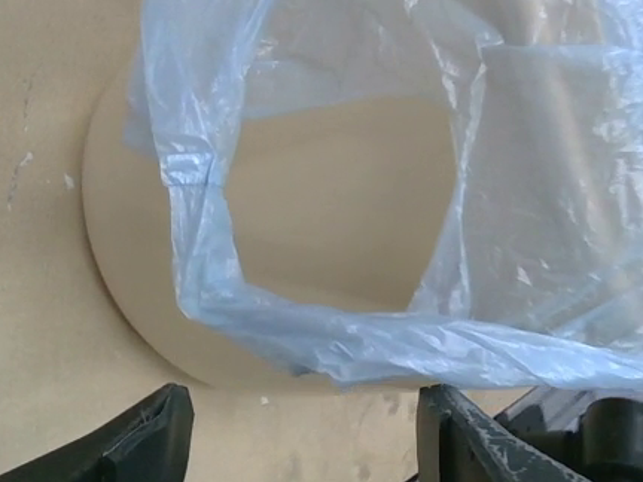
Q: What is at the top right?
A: Translucent plastic bag
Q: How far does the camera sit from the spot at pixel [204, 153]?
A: Roughly 6.5 inches.
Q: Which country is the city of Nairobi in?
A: Kenya
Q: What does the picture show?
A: A thin, translucent bluish plastic bag lies open over a round tan disc on a tan surface, with dark gripper fingers at the bottom edge.
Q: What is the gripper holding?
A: Nothing visible between its fingers
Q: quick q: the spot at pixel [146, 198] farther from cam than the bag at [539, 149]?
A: yes
